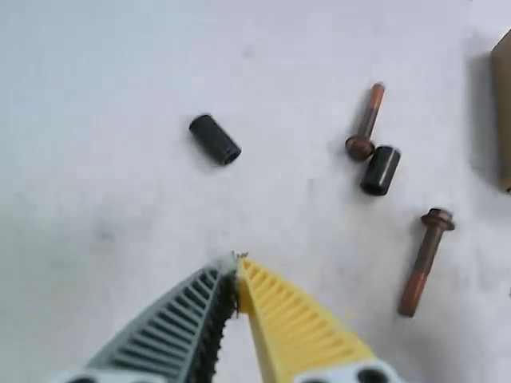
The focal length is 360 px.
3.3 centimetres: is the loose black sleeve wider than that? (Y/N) N
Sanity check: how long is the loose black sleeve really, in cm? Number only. 3.6
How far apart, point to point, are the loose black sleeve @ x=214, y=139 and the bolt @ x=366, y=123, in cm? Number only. 11.1
